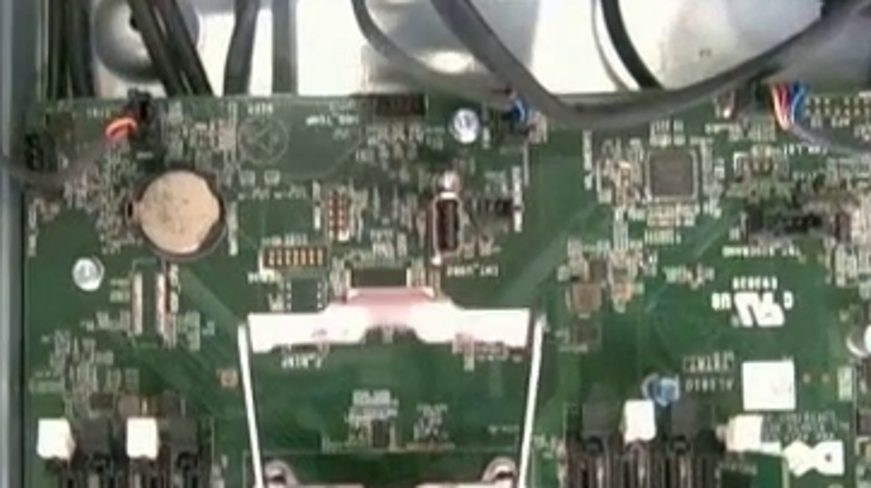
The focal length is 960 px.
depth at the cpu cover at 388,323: 9.3 inches.
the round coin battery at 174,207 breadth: 0.9 inches.
